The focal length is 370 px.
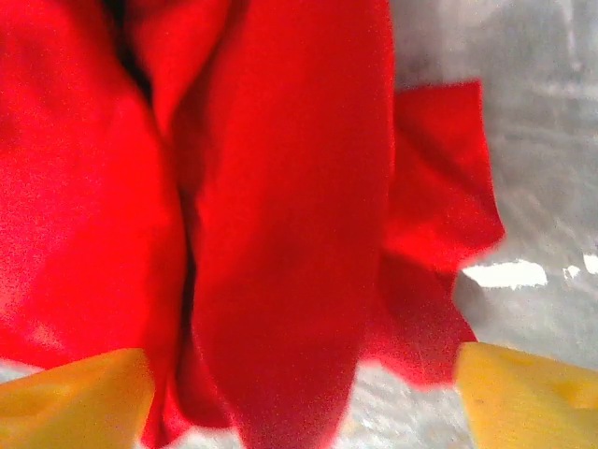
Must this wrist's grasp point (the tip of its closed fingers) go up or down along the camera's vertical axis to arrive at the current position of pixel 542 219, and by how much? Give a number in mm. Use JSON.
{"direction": "up", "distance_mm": 37}

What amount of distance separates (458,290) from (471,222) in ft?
0.125

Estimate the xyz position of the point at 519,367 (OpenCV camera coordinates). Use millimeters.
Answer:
(46, 30, 76)

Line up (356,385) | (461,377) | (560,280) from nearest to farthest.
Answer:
(461,377) < (560,280) < (356,385)

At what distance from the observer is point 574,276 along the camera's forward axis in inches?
4.37

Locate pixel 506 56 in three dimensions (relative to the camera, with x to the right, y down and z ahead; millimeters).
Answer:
(56, -46, 98)

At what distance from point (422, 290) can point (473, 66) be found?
0.067m

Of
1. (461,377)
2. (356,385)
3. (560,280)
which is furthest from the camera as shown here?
(356,385)

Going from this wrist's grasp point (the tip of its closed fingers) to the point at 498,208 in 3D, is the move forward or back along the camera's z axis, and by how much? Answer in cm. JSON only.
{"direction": "forward", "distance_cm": 2.0}

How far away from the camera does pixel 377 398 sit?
168 millimetres

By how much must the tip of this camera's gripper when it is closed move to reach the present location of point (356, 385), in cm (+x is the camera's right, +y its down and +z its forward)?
(2.5, 4.0, 7.8)

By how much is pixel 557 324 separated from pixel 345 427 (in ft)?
0.384

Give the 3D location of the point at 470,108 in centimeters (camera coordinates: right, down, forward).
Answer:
(4.8, -3.3, 10.2)

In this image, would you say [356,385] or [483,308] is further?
[356,385]

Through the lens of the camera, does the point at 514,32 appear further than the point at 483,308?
No

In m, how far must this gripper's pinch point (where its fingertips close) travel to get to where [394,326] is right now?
0.035

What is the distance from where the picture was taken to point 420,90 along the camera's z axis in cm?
10.8

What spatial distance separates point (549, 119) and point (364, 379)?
127 mm

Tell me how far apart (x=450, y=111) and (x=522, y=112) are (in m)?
0.019

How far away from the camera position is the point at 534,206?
109 millimetres

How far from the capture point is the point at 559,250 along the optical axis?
0.110 meters

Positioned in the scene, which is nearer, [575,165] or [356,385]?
[575,165]

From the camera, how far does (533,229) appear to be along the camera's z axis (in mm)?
111

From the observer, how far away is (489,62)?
0.100 meters

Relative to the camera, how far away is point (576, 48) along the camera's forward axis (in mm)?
91

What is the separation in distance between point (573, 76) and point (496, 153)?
1.01 inches

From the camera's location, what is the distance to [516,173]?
0.107 meters
